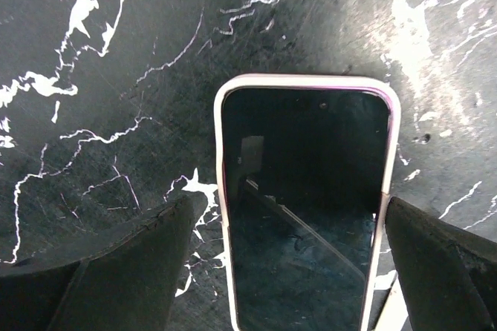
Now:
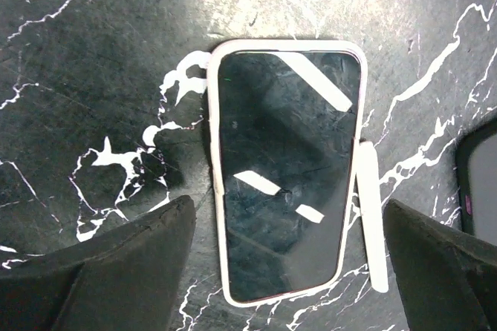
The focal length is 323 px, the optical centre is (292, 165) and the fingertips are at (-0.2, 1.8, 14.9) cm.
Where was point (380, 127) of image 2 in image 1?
[487, 203]
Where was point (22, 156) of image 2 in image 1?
[133, 172]
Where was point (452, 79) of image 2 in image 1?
out of view
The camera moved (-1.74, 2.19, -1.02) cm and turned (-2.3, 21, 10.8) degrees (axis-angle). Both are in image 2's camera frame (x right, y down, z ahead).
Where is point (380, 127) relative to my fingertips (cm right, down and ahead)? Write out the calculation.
Match in image 1: (487, 203)
Lens distortion: small
Corrected for the turn = (487, 203) rotated by (2.3, -21, -10.8) degrees = (352, 164)
Parallax in y = 164 − 127 = 37 px
Pixels from centre = 164 − 165 = -1 px
Depth = (focal length × move down − pixels from centre × move ahead) / parallax = (323 × 2.19 − (-1) × (-1.02)) / 37 = (707.37 − 1.02) / 37 = 706.35 / 37 = 19.1 cm
Right of the camera = (x − centre x) × depth / focal length = (380 − 292) × 19.1 / 323 = 5.2 cm
Down from the camera = (y − centre y) × depth / focal length = (127 − 165) × 19.1 / 323 = -2.2 cm
Offset = (right, down, depth) − fingertips = (5.2, -2.2, 19.1) − (-0.2, 1.8, 14.9) = (5.4, -4.0, 4.2) cm
Is that point where the fingertips would close? no
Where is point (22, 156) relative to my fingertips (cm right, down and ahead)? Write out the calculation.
Match in image 1: (133, 172)
Lens distortion: small
Corrected for the turn = (133, 172) rotated by (2.3, -21, -10.8) degrees = (-51, 212)
Parallax in x = -51 − 22 = -73 px
Pixels from centre = -51 − 292 = -343 px
Depth = (focal length × move right − pixels from centre × move ahead) / parallax = (323 × (-1.74) − (-343) × (-1.02)) / (-73) = (-562.02 − 349.86) / (-73) = -911.88 / (-73) = 12.5 cm
Right of the camera ≈ -10.7 cm
Down from the camera ≈ -0.4 cm
Offset = (right, down, depth) − fingertips = (-10.7, -0.4, 12.5) − (-0.2, 1.8, 14.9) = (-10.5, -2.2, -2.4) cm
Is that point where the fingertips would close? no
